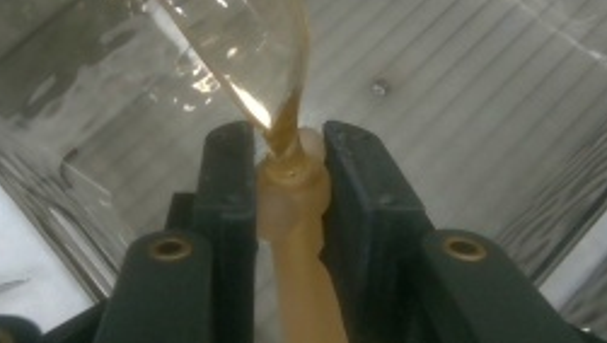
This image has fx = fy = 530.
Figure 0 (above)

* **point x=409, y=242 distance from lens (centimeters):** 7.6
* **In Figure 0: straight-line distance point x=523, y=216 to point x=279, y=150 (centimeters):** 16.0
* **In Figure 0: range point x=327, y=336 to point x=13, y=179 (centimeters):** 11.1
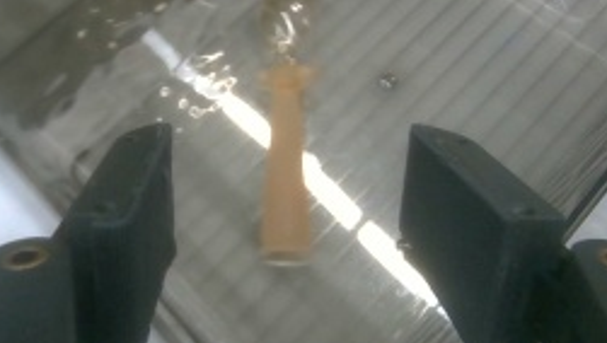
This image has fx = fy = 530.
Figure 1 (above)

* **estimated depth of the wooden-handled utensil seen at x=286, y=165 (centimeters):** 20.9
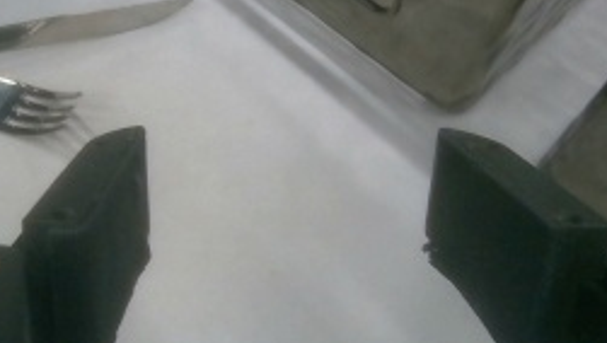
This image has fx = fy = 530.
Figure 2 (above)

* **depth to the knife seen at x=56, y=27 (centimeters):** 22.7
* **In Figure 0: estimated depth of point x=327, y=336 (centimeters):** 9.4
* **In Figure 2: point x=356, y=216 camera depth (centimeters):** 19.0
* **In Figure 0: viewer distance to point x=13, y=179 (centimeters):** 15.1
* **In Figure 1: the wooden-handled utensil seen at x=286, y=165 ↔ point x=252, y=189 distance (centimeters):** 2.1
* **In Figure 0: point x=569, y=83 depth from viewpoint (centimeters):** 23.7
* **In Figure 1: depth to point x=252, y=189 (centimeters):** 22.0
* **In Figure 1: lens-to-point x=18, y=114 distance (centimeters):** 16.9
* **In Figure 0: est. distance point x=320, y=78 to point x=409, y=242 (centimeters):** 16.5
